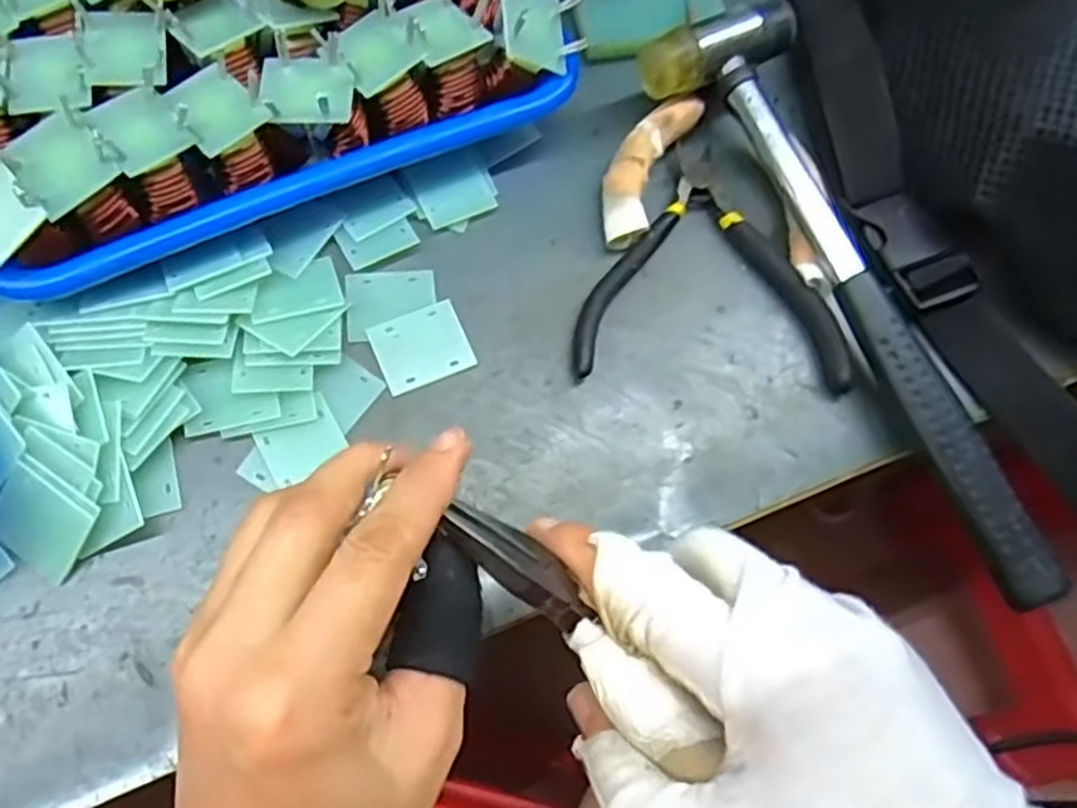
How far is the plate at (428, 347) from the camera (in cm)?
29.7
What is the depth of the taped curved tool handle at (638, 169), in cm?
32.3
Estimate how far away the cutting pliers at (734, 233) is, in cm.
31.3
